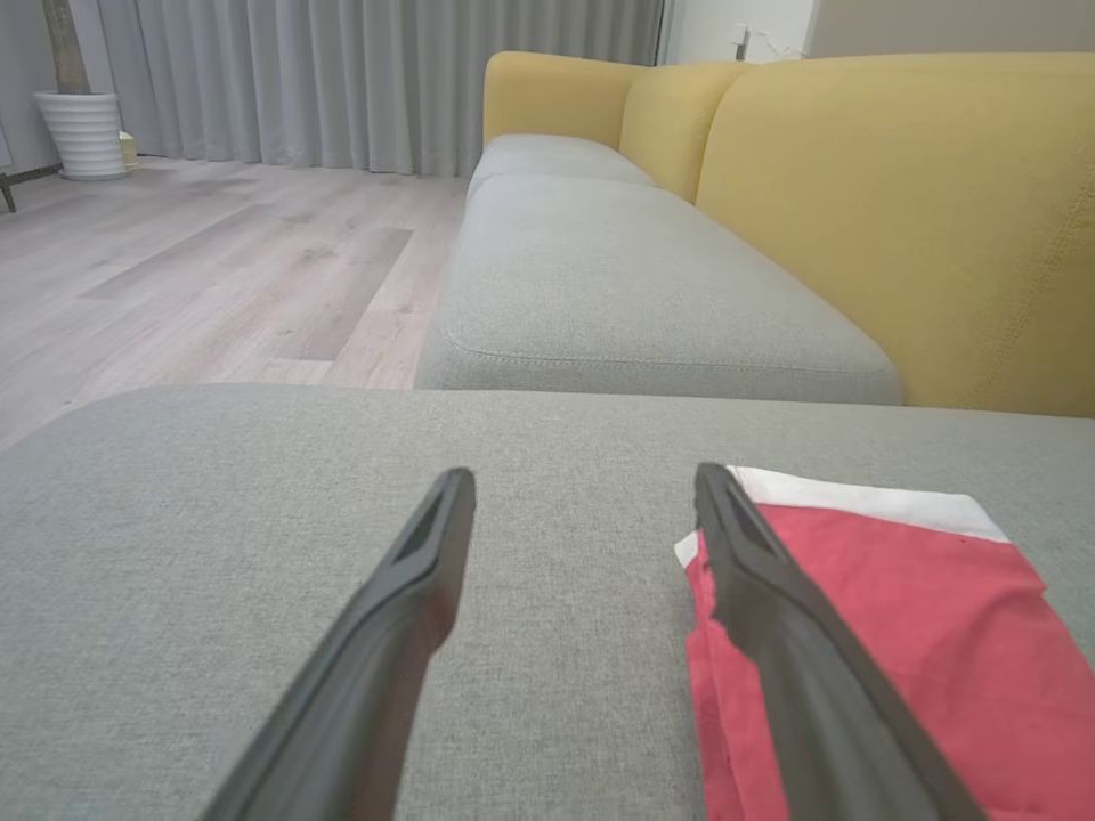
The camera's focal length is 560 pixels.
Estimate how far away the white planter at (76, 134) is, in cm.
239.6
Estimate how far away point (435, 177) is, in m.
3.389
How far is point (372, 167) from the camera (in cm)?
335.2
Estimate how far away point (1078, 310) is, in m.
0.548
